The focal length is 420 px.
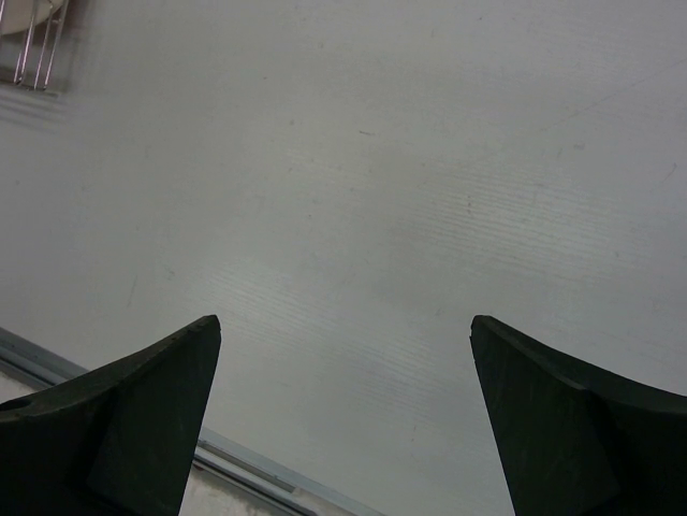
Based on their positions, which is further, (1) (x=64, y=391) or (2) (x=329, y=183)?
(2) (x=329, y=183)

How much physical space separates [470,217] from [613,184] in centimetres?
9.2

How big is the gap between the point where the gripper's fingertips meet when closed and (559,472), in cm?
8.0

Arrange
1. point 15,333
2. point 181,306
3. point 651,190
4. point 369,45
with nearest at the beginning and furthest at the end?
1. point 651,190
2. point 369,45
3. point 181,306
4. point 15,333

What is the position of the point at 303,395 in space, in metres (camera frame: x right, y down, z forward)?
(-0.036, 0.105, 0.331)

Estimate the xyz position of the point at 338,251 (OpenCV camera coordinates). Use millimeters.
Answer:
(-8, -8, 325)

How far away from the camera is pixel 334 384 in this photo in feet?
1.062

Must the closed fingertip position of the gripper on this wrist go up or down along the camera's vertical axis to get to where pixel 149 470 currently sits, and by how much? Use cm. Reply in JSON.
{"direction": "down", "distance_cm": 2.6}

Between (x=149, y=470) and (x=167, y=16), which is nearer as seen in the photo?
(x=149, y=470)

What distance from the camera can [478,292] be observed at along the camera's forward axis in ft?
0.969

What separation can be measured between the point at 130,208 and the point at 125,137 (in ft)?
0.218

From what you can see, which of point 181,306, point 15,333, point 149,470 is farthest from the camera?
point 15,333

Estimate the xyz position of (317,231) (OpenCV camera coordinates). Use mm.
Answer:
(-25, -23, 330)

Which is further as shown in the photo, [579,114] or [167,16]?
[167,16]

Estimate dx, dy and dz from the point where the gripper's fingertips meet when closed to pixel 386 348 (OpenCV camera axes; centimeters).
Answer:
(3.0, 4.2, 16.4)

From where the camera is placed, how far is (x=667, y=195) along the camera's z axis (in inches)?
10.39

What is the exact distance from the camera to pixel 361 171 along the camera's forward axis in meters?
0.321

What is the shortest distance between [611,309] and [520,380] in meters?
0.209

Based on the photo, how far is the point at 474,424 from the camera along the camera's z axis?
0.967ft

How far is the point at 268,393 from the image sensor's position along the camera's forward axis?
1.112 ft

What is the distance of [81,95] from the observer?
1.319 feet

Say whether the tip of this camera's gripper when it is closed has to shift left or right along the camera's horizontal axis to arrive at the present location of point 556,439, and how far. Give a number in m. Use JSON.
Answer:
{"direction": "right", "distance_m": 0.046}

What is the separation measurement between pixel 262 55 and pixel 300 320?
0.220 meters

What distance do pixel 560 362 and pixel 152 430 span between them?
9.7 centimetres

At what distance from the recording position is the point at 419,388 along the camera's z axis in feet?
1.003

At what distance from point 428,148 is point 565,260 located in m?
0.121

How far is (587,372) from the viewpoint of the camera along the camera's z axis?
91mm
